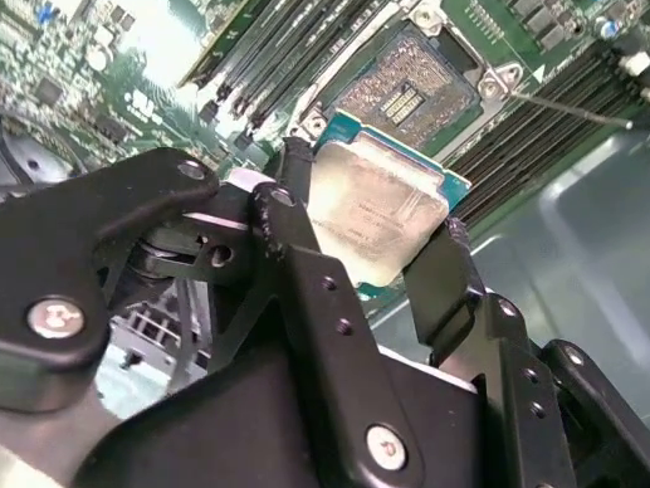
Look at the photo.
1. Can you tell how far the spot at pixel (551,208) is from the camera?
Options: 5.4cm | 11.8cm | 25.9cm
25.9cm
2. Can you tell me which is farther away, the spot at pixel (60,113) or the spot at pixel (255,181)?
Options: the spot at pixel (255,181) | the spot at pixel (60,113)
the spot at pixel (60,113)
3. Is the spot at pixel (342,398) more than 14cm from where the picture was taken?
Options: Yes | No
No
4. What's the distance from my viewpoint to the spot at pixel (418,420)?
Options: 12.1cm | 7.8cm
7.8cm
